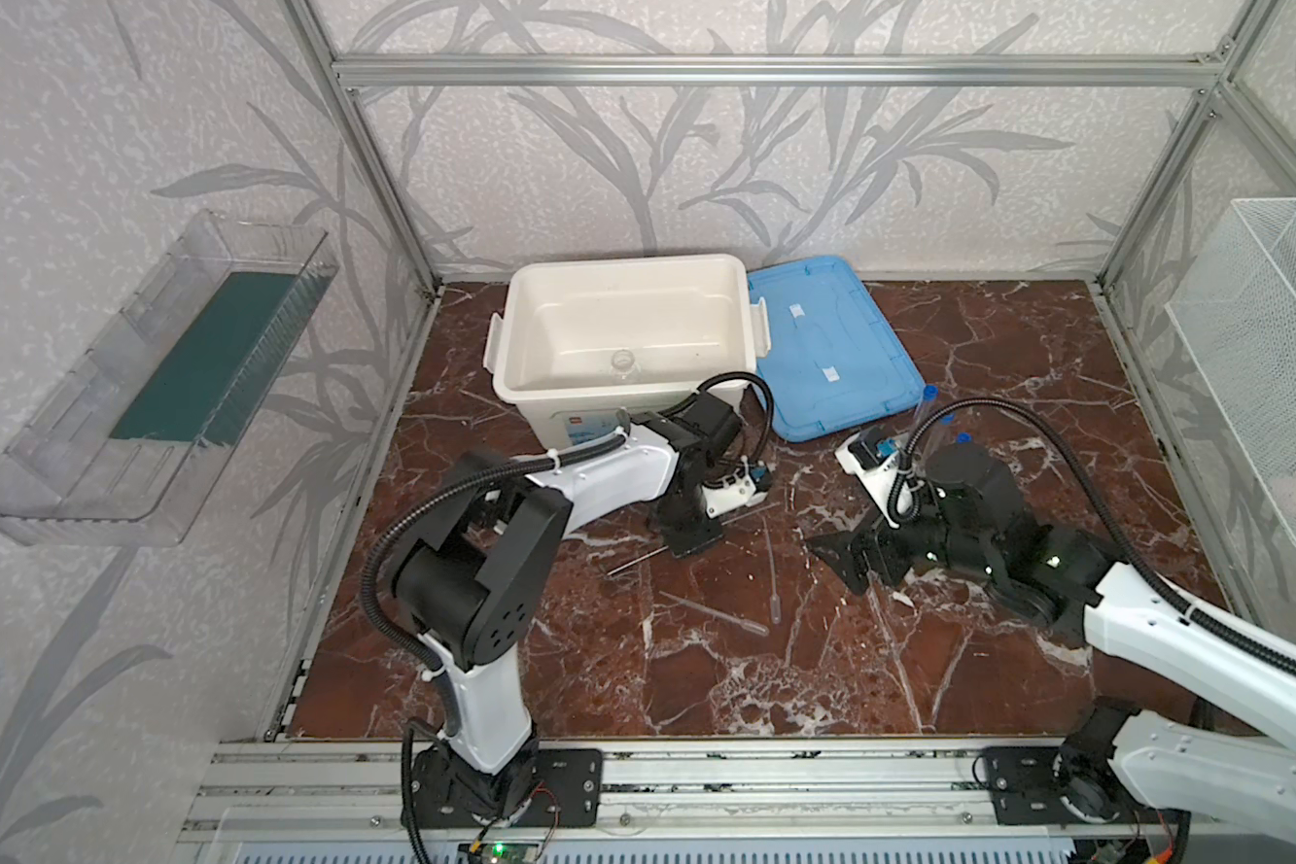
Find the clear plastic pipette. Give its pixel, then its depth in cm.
(775, 608), 87.4 cm
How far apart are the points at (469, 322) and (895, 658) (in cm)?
82.2
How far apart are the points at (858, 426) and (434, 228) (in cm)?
76.3
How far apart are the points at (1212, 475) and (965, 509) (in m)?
0.649
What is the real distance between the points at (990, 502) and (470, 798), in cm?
56.5
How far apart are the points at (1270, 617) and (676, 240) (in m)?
0.999
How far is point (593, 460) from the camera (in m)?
0.590
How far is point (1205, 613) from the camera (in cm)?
50.4
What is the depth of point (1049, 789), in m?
0.747
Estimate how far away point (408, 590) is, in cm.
49.9
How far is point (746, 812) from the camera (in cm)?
74.1
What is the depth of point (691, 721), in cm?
80.0
